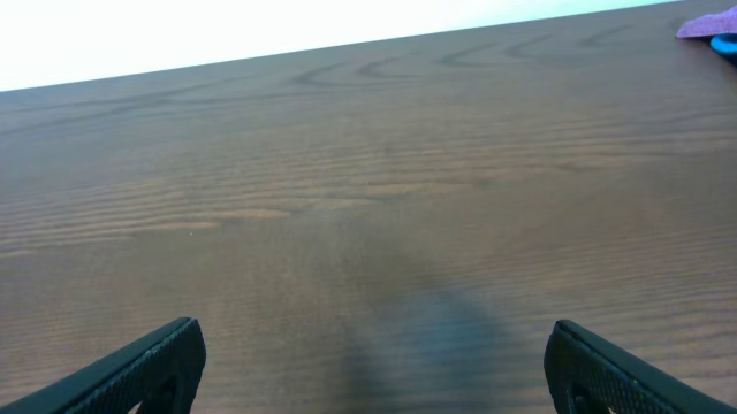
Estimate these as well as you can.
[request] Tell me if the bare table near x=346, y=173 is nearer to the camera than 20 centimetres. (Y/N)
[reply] N.
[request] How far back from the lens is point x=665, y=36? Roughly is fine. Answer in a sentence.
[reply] In camera coordinates, point x=665, y=36 has a depth of 51 centimetres.
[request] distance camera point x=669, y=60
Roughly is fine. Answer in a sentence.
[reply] Point x=669, y=60 sits 46 centimetres from the camera.
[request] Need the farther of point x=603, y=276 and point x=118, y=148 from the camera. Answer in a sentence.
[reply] In this photo, of point x=603, y=276 and point x=118, y=148, the more distant one is point x=118, y=148.
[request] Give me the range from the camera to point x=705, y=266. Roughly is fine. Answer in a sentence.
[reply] The camera's distance to point x=705, y=266 comes out to 25 centimetres.
